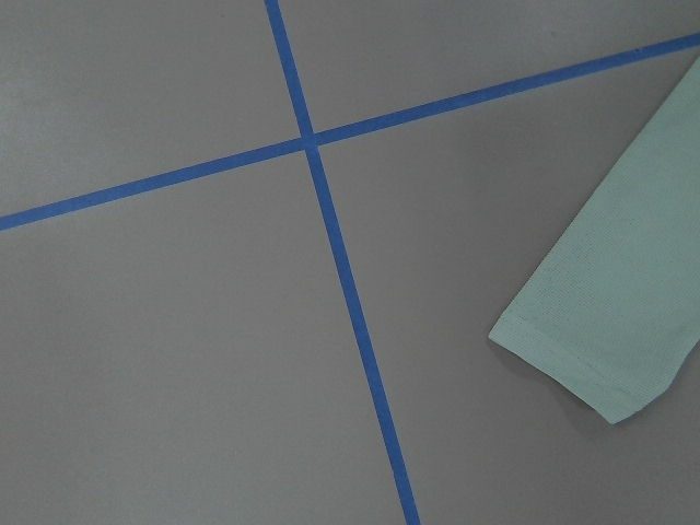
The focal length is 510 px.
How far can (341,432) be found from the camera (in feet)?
1.232

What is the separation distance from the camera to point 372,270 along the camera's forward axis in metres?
0.382

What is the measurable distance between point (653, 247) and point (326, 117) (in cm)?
26.7

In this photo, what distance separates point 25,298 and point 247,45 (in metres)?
0.254

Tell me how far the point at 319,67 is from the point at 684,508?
1.408ft

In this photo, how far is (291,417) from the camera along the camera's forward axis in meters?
0.376

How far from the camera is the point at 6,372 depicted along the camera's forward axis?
0.376 meters

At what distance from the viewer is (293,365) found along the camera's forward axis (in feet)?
1.240

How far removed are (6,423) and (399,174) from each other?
347 millimetres

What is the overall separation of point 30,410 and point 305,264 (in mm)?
231

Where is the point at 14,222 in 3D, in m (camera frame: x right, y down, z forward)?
(-0.253, -0.032, 0.382)

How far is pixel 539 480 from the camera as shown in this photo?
1.229 ft

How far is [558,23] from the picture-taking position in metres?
0.395

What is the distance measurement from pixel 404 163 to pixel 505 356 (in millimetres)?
164

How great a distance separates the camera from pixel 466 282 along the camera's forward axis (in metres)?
0.382

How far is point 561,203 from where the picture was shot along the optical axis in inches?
15.23

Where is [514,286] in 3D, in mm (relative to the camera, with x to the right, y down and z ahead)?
(123, 15, 382)

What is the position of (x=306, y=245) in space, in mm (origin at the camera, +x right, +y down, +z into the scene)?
(-33, -15, 383)
